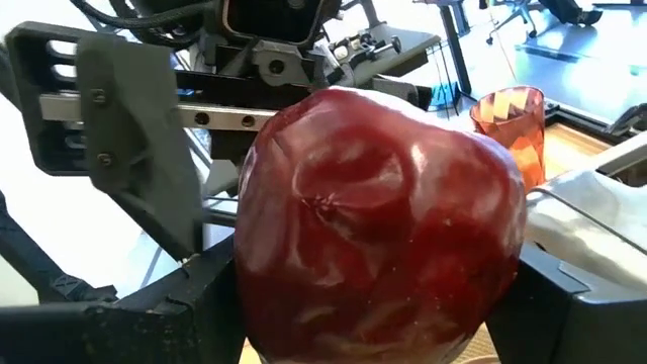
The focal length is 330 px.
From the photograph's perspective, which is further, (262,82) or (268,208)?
(262,82)

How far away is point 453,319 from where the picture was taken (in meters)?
0.07

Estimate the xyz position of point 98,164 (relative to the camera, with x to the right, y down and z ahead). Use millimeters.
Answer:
(-82, -7, 115)

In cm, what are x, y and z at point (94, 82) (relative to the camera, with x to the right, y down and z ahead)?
(-7.8, -3.3, 10.7)

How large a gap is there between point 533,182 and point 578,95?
2344mm

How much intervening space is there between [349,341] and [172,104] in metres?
0.11

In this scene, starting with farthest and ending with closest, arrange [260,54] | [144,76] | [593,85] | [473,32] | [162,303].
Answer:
1. [473,32]
2. [593,85]
3. [260,54]
4. [144,76]
5. [162,303]

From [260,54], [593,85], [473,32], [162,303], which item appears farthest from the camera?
[473,32]

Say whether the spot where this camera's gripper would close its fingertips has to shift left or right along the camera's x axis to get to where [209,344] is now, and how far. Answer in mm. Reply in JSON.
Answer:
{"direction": "left", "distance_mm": 36}

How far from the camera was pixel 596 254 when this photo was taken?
8.57 inches

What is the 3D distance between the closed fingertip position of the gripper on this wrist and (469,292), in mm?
46

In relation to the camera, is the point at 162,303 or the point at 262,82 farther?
the point at 262,82

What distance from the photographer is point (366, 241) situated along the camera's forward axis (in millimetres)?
61

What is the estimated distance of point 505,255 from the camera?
69 millimetres

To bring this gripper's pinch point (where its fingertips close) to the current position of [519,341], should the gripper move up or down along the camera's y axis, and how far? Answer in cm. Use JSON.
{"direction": "down", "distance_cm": 1.8}

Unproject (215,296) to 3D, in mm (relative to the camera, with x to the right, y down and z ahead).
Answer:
(-25, 25, 71)

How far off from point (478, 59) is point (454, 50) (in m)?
0.59

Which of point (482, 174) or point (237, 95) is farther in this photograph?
point (237, 95)

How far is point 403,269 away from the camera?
62 mm

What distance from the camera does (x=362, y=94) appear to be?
73mm

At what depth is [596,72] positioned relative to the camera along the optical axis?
2.38m

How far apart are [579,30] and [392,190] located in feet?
13.00

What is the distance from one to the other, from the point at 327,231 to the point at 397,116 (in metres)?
0.03

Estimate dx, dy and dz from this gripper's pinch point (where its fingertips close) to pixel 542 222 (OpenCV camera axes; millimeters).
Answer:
(160, 14, 153)

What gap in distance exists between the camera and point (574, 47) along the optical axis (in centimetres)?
280.2

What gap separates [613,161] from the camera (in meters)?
0.27

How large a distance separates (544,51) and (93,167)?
3723 millimetres
